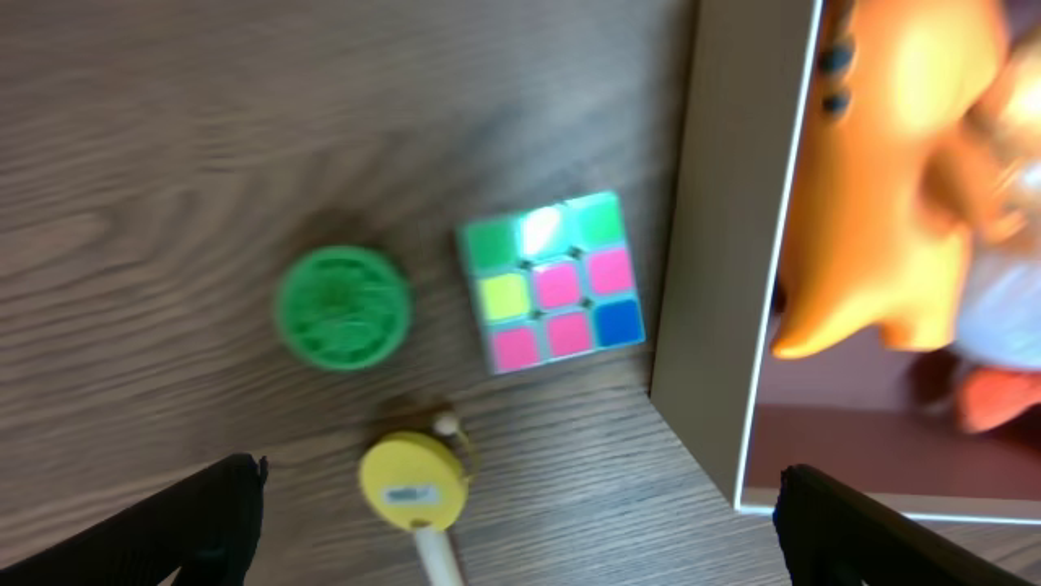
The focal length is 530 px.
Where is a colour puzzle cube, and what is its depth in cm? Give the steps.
Pixel: (547, 261)
Edge pixels: (474, 300), (631, 265)
Apparent size = √((631 − 474)² + (300 − 265)²) = 161 px
True size ≈ 5.7 cm
Depth = focal length × true size / apparent size = 530 × 5.7 / 161 = 18.8 cm
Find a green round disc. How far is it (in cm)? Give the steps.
Pixel: (342, 306)
Edge pixels: (277, 307), (409, 307)
Apparent size = 409 − 277 = 132 px
True size ≈ 5.3 cm
Depth = focal length × true size / apparent size = 530 × 5.3 / 132 = 21.3 cm
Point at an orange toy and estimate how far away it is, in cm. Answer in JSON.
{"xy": [901, 176], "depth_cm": 18.7}
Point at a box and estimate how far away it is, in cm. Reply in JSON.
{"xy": [765, 414], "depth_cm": 25.1}
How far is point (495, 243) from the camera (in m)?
0.184
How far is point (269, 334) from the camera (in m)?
0.240
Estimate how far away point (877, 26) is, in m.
0.180
